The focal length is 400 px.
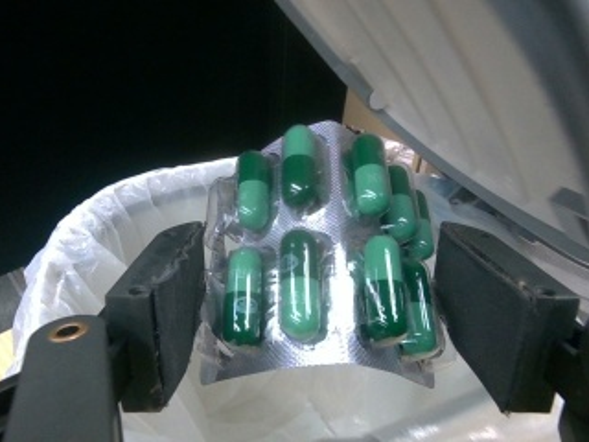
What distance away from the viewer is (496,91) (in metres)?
0.13

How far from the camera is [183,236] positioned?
0.09 m

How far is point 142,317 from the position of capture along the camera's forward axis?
66 millimetres

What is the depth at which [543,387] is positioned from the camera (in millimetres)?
73

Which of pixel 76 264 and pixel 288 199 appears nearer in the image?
pixel 288 199

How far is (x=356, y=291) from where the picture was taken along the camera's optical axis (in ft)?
0.28

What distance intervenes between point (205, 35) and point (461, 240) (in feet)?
4.00

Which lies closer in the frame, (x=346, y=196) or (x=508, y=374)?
(x=508, y=374)

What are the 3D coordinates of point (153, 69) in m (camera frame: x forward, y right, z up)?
(1.095, -0.391, 0.422)

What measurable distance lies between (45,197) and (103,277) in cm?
107.5

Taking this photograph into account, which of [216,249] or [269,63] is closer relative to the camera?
[216,249]

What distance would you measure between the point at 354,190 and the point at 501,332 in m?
0.04

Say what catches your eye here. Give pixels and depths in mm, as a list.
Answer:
- raised lid (483, 111): 144 mm

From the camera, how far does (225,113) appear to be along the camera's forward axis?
1307mm

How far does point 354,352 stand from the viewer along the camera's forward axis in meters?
0.08

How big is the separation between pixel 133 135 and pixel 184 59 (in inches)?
10.37

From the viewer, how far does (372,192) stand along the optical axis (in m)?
0.09

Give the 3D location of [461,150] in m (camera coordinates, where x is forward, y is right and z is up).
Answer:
(0.192, 0.079, 0.034)
